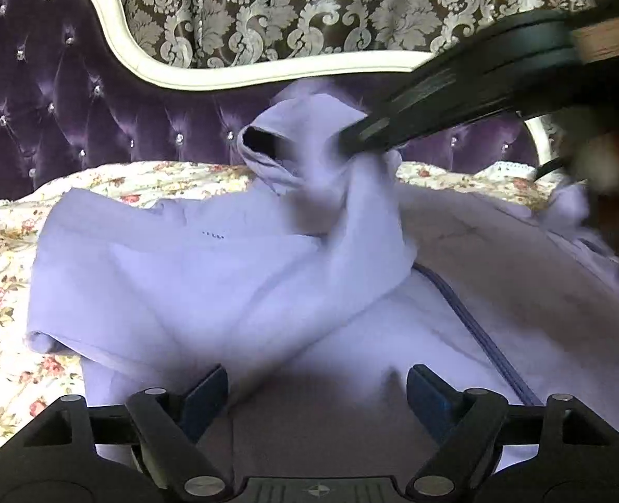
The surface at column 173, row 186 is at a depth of 480 millimeters.
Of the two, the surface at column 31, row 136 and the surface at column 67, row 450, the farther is the surface at column 31, row 136.
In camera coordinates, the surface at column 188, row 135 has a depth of 606 millimeters.
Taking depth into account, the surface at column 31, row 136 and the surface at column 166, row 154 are 267 millimeters apart.
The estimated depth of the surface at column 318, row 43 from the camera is 575 millimeters.
